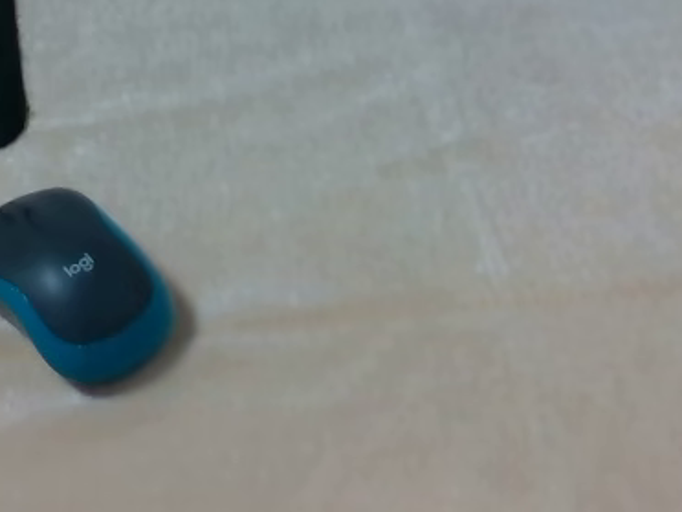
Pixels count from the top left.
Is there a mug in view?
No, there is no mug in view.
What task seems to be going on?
No clear task is visible, though the gripper may be about to approach an item on the pale surface.
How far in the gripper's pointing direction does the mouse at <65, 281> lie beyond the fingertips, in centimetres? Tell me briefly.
The mouse at <65, 281> is 25 centimeters ahead.
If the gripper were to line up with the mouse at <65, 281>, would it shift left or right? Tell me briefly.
Looks like left.
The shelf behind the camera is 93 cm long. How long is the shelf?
93 cm
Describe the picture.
A dark grey and blue computer mouse marked "logi" lies at the left on a pale, slightly creased surface, with part of a black object at the upper left edge.
